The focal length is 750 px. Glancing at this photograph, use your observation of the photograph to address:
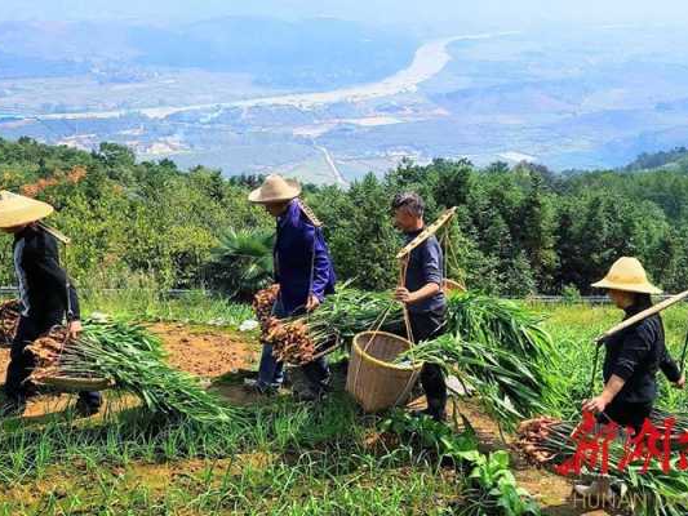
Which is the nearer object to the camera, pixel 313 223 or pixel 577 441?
pixel 577 441

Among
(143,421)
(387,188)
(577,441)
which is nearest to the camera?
(577,441)

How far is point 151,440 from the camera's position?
14.9ft

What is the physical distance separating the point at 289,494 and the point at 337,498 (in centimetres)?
26

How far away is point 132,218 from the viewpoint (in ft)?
69.2

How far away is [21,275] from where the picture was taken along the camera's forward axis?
15.8 ft

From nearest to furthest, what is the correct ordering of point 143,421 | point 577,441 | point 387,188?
point 577,441 → point 143,421 → point 387,188

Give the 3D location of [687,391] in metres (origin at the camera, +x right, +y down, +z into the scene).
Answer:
(2.50, 0.97, 5.48)

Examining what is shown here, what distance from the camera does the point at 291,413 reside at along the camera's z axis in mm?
4854

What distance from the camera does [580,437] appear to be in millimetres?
3959

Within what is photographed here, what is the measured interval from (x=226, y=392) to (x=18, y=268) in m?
1.71

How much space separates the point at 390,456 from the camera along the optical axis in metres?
4.42

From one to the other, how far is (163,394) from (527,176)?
5350 cm

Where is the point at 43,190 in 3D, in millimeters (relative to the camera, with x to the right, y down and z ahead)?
(-10838, -2442, 27288)

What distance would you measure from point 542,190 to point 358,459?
1307 inches

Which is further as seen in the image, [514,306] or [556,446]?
[514,306]

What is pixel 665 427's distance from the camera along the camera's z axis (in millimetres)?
4065

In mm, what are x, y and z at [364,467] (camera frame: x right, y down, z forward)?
(121, 1229, 4421)

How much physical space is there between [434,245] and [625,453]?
5.29 ft

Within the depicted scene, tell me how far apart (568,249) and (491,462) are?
1300 inches

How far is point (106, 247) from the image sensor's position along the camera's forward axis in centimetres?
1690

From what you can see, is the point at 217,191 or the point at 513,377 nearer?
the point at 513,377

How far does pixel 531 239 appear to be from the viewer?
109 ft
